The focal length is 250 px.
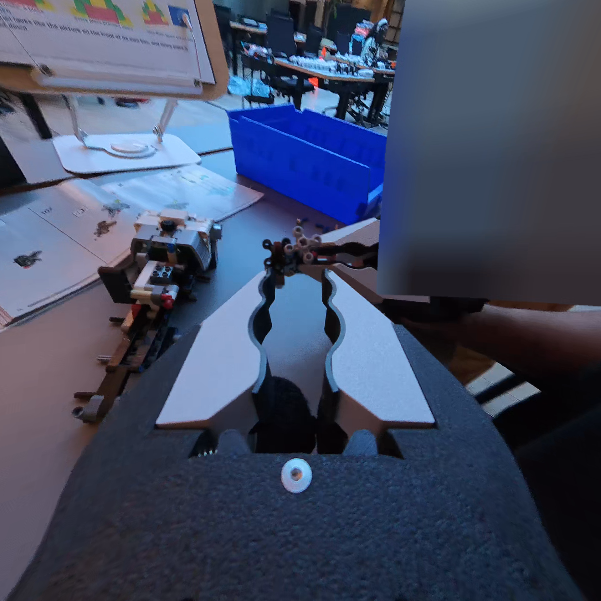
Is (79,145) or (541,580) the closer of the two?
(541,580)

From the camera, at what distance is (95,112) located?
2622 mm

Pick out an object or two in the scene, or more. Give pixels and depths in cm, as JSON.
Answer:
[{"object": "small lego assembly", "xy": [291, 252], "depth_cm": 15.5}, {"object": "open instruction booklet", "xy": [81, 224], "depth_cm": 31.0}, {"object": "blue bin", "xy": [302, 162], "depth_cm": 41.6}, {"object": "partly built lego truck", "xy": [162, 266], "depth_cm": 24.0}, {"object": "tabletop", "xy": [48, 374], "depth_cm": 20.4}]

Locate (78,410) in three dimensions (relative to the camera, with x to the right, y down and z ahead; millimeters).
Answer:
(-152, 76, 173)

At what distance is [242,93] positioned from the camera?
8.374 feet

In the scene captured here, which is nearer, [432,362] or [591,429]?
[432,362]

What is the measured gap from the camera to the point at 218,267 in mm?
321

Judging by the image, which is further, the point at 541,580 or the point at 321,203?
the point at 321,203

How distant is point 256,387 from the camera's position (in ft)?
0.23

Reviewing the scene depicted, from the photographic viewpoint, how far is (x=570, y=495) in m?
0.17

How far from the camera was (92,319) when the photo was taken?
0.797ft

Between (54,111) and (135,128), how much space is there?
0.85 meters

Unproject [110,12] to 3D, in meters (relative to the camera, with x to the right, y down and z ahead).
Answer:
(-0.257, -0.392, 0.342)

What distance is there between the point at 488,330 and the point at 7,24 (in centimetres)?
64.7

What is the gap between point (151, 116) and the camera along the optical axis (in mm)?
2840

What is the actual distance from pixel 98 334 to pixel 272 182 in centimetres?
37.9

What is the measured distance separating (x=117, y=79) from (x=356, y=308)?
480 mm

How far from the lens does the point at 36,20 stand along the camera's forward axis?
303mm
